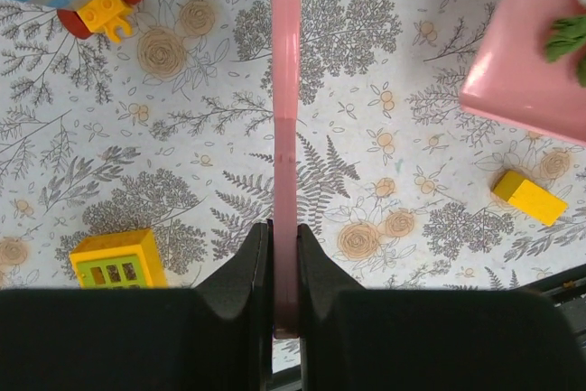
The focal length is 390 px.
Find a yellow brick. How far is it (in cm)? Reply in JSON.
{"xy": [516, 190], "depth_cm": 32.7}
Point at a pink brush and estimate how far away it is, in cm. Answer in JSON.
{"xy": [284, 242], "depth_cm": 12.1}
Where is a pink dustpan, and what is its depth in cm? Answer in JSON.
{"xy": [521, 90], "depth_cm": 26.7}
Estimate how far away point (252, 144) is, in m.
0.336
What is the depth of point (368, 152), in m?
0.340
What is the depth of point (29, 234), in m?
0.360
